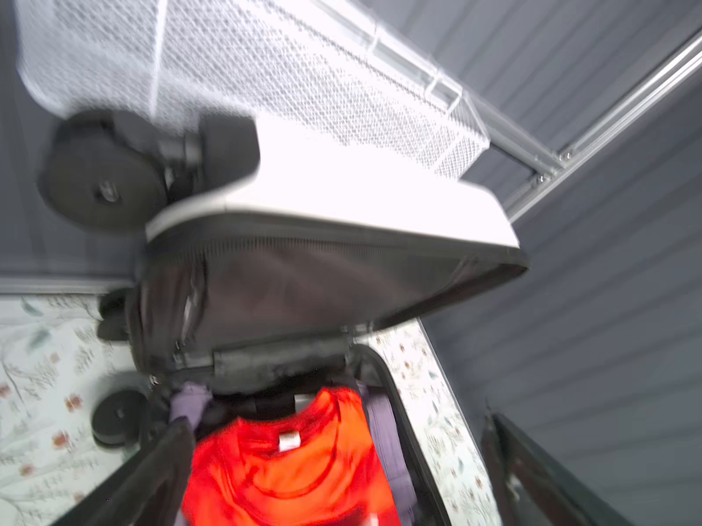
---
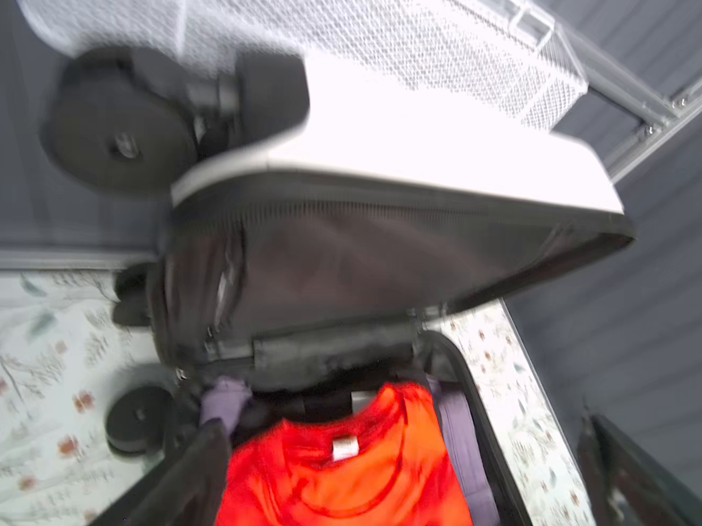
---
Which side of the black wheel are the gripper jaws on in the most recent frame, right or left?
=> Right
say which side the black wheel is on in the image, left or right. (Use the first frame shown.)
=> Left
